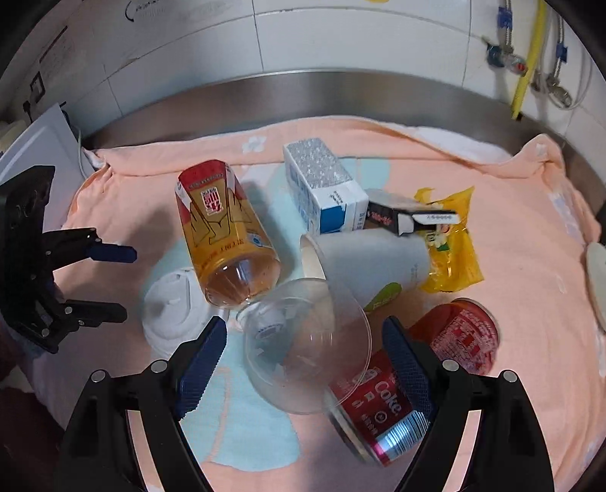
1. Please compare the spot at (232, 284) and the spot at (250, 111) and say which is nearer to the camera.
The spot at (232, 284)
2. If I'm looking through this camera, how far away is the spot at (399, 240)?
About 15 cm
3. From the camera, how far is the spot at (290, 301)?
About 13 cm
